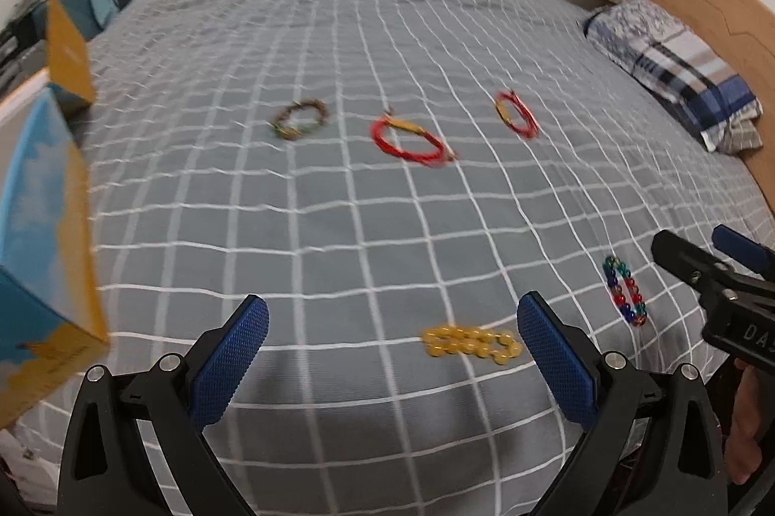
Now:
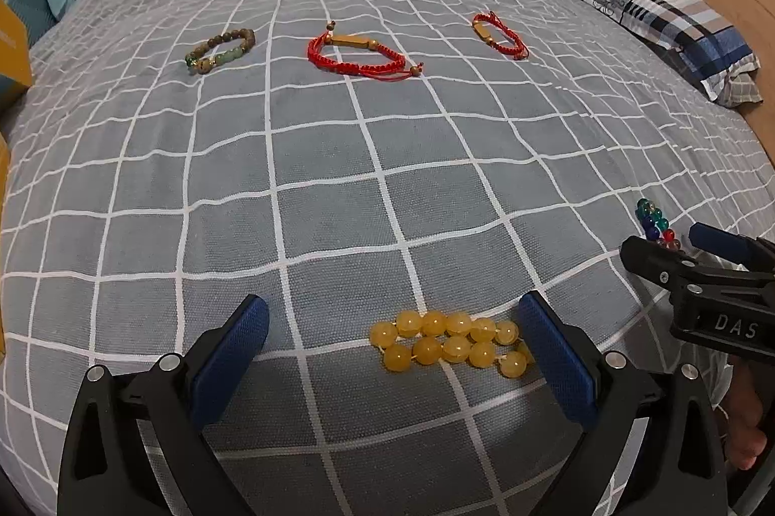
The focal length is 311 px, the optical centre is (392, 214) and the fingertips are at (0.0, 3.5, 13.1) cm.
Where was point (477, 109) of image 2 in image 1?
[493, 190]
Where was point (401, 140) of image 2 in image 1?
[442, 215]
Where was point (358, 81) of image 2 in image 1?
[412, 167]
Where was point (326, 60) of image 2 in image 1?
[388, 145]
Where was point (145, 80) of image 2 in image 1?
[236, 135]
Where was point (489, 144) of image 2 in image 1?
[499, 218]
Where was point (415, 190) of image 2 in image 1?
[449, 250]
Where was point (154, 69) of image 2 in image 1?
[241, 125]
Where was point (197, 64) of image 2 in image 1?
[284, 132]
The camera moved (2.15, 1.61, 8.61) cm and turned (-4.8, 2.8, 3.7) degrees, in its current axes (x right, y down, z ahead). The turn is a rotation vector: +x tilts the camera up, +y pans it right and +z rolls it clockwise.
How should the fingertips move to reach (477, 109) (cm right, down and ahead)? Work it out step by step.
Same point in image 1: (493, 190)
Lens distortion: too large to triangulate
Depth ≈ 18.0 cm
Right of the camera ≈ 5.3 cm
Down from the camera ≈ -6.5 cm
From the fingertips = (right, down, depth) − fingertips = (5.3, -6.5, 18.0) − (0.0, 3.5, 13.1) = (5.3, -10.0, 4.9) cm
Between the fingers? no
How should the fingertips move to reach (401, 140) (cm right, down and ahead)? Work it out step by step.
Same point in image 1: (442, 215)
Lens distortion: small
Without the rotation = (442, 215) rotated by (4.8, -2.8, -3.7) degrees = (426, 186)
Shift in y = 186 − 140 = 46 px
Pixels from centre = 186 − 214 = -28 px
Depth = (focal length × move down − pixels from centre × move ahead) ÷ shift = (311 × 1.61 − (-28) × 8.61) ÷ 46 = (500.71 − (-241.08)) ÷ 46 = 741.79 ÷ 46 = 16.1 cm
Right of the camera = (x − centre x) × depth ÷ focal length = (401 − 392) × 16.1 ÷ 311 = 0.5 cm
Down from the camera = (y − centre y) × depth ÷ focal length = (140 − 214) × 16.1 ÷ 311 = -3.8 cm
From the fingertips = (right, down, depth) − fingertips = (0.5, -3.8, 16.1) − (0.0, 3.5, 13.1) = (0.5, -7.3, 3.0) cm
Between the fingers? no
